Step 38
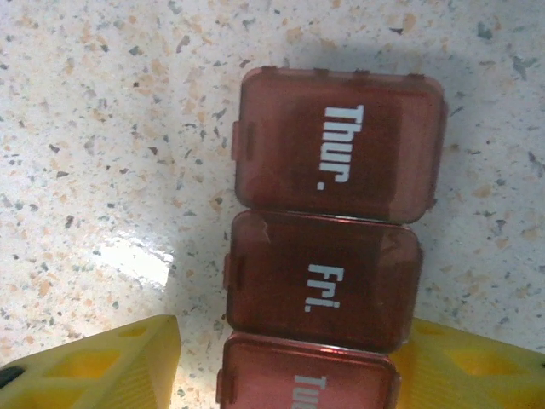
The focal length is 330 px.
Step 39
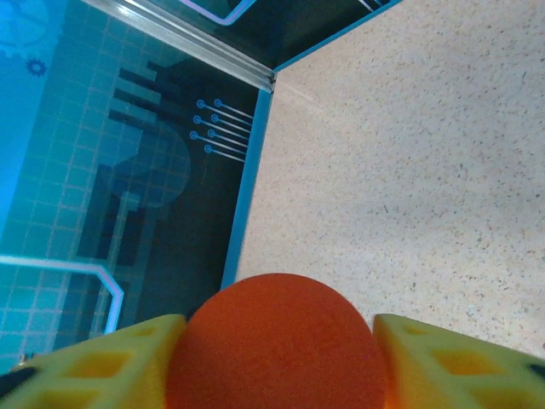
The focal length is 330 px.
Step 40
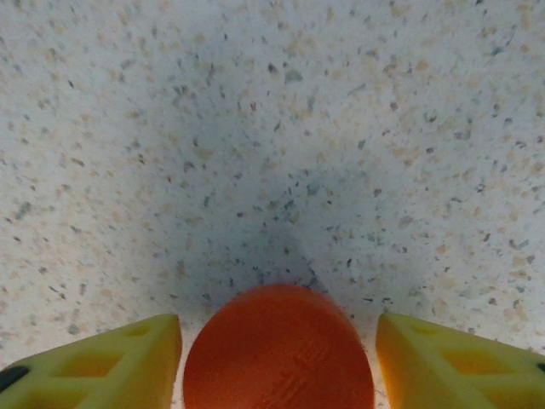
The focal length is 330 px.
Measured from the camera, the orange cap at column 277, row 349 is 85 millimeters away.
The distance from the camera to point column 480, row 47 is 97 millimeters.
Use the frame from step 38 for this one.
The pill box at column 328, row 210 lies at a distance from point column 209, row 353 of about 63 millimeters.
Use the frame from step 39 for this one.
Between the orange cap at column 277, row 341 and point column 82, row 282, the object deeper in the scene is point column 82, row 282.
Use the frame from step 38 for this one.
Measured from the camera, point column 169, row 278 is 99 millimeters away.
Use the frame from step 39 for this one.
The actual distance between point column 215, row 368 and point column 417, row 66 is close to 476 millimeters.
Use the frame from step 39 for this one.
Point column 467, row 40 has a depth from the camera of 390 millimeters.
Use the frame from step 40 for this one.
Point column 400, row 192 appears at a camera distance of 100 millimeters.
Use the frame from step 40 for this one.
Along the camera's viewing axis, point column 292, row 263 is 104 millimeters out.
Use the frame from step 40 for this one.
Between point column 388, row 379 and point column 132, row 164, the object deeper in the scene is point column 132, row 164.
